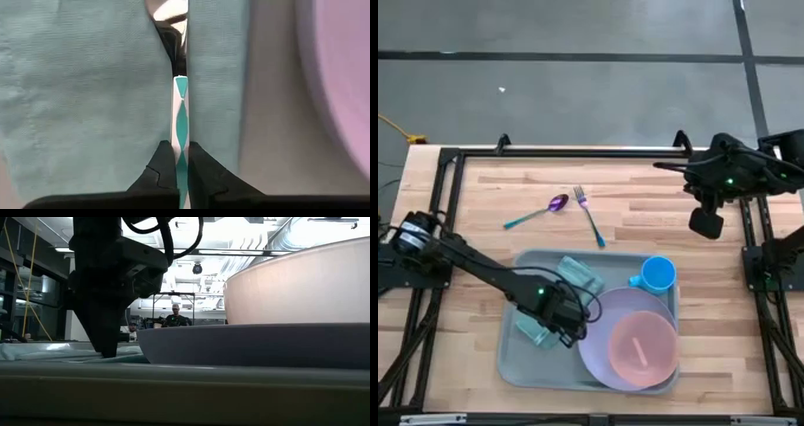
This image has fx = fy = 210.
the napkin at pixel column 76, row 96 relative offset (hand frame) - Left: 0.05 m / up: 0.03 m / back: 0.01 m.
